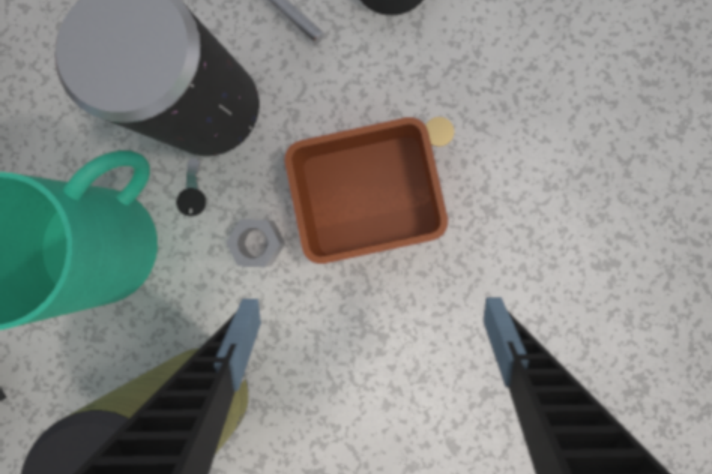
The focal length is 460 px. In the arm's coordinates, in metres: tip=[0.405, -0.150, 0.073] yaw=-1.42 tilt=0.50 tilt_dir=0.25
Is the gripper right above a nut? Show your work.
Nut: at (241, 243)
Spot straight below the gripper: (384, 274)
Offset right in the picture: about -0.099 m
Offset up in the picture: about 0.022 m
Picture right, in the arm's axes = (cos(yaw), sin(yaw)) = (cos(-1.42), sin(-1.42)) = (0.150, -0.989)
Picture up, in the arm's axes = (-sin(yaw), cos(yaw)) = (0.989, 0.150)
Move = offset right * picture right + offset up * picture up = -0.099 * (0.150, -0.989) + 0.022 * (0.989, 0.150) = (0.007, 0.101) m
Target = tip + move = (0.405, -0.150) + (0.007, 0.101) = (0.412, -0.049) m
Length of the move = sqrt(0.007^2 + 0.101^2) = 0.101 m
Lined up (within 0.02 m)? 0.101 >= 0.02, so no
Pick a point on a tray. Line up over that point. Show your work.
Tray: at (365, 191)
Spot straight below the gripper: (384, 274)
Offset right in the picture: about -0.013 m
Offset up in the picture: about 0.059 m
Picture right, in the arm's axes = (cos(yaw), sin(yaw)) = (cos(-1.42), sin(-1.42)) = (0.150, -0.989)
Picture up, in the arm's axes = (-sin(yaw), cos(yaw)) = (0.989, 0.150)
Move = offset right * picture right + offset up * picture up = -0.013 * (0.150, -0.989) + 0.059 * (0.989, 0.150) = (0.056, 0.022) m
Target = tip + move = (0.405, -0.150) + (0.056, 0.022) = (0.461, -0.128) m
Length of the move = sqrt(0.056^2 + 0.022^2) = 0.060 m
Lined up to begin with (within 0.02 m)? 0.060 >= 0.02, so no
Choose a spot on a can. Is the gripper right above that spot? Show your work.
Can: at (155, 69)
Spot straight below the gripper: (384, 274)
Offset right in the picture: about -0.110 m
Offset up in the picture: about 0.109 m
Picture right, in the arm's axes = (cos(yaw), sin(yaw)) = (cos(-1.42), sin(-1.42)) = (0.150, -0.989)
Picture up, in the arm's axes = (-sin(yaw), cos(yaw)) = (0.989, 0.150)
Move = offset right * picture right + offset up * picture up = -0.110 * (0.150, -0.989) + 0.109 * (0.989, 0.150) = (0.091, 0.125) m
Target = tip + move = (0.405, -0.150) + (0.091, 0.125) = (0.496, -0.025) m
Length of the move = sqrt(0.091^2 + 0.125^2) = 0.155 m
Lined up (within 0.02 m)? 0.155 >= 0.02, so no
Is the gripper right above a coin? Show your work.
Coin: at (440, 131)
Spot straight below the gripper: (384, 274)
Offset right in the picture: about 0.040 m
Offset up in the picture: about 0.102 m
Picture right, in the arm's axes = (cos(yaw), sin(yaw)) = (cos(-1.42), sin(-1.42)) = (0.150, -0.989)
Picture up, in the arm's axes = (-sin(yaw), cos(yaw)) = (0.989, 0.150)
Move = offset right * picture right + offset up * picture up = 0.040 * (0.150, -0.989) + 0.102 * (0.989, 0.150) = (0.107, -0.024) m
Target = tip + move = (0.405, -0.150) + (0.107, -0.024) = (0.512, -0.174) m
Length of the move = sqrt(0.107^2 + (-0.024)^2) = 0.110 m
Lined up (within 0.02 m)? 0.110 >= 0.02, so no
